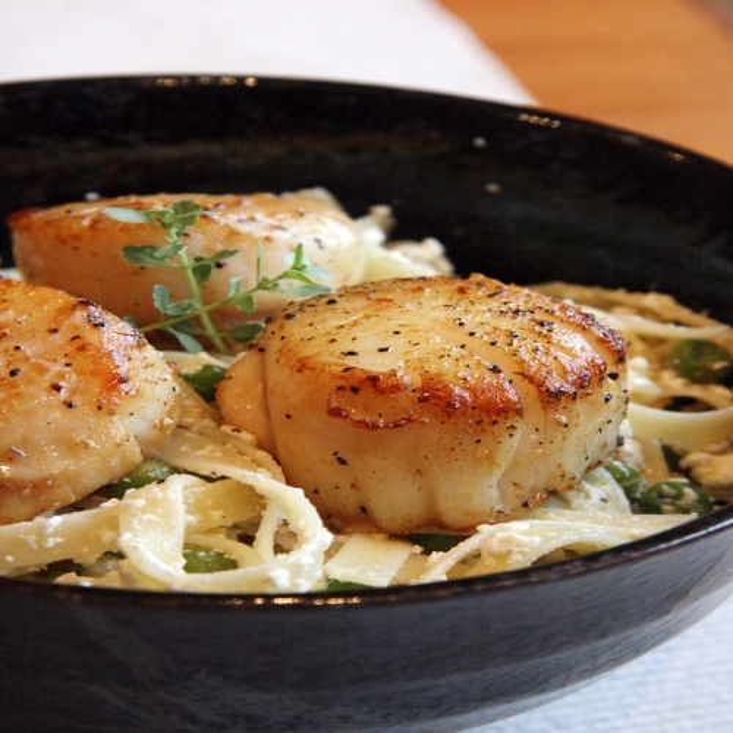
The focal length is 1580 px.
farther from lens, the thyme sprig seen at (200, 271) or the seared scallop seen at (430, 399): The thyme sprig.
